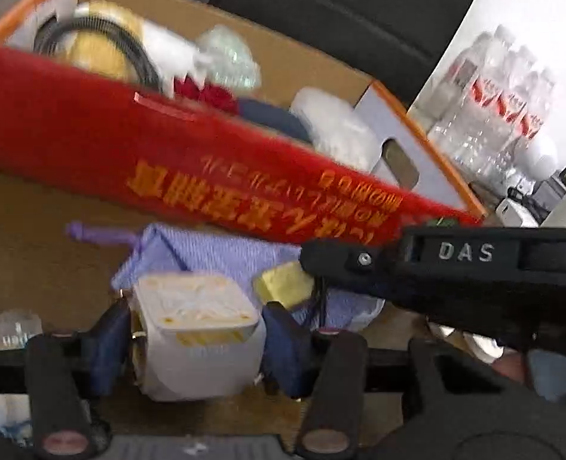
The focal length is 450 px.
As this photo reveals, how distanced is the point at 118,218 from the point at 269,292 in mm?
87

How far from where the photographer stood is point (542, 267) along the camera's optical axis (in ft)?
0.390

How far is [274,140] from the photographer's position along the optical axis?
0.704ft

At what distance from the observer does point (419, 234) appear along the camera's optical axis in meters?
0.146

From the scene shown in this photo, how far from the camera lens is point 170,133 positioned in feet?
0.651

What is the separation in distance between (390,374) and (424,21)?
0.447m

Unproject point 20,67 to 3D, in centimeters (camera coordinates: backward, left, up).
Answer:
(-15.9, 11.1, 7.0)

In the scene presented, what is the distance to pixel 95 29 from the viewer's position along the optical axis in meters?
0.247

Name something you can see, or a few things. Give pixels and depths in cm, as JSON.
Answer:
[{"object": "white cube", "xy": [196, 341], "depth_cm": 12.7}, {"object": "red box", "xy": [205, 155], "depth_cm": 21.2}]

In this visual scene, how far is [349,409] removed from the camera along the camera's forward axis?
0.074 metres

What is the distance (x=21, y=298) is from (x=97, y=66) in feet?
0.523

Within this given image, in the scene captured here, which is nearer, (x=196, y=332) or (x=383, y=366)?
(x=383, y=366)

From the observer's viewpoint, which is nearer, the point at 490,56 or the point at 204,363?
the point at 204,363

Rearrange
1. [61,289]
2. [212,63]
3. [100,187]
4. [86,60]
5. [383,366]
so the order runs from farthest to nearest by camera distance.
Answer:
[212,63], [86,60], [100,187], [61,289], [383,366]

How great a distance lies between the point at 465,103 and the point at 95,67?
0.515m

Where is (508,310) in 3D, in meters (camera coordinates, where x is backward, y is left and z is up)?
(-0.139, -0.079, -0.028)

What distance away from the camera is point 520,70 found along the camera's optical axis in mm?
585

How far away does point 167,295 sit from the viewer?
139mm
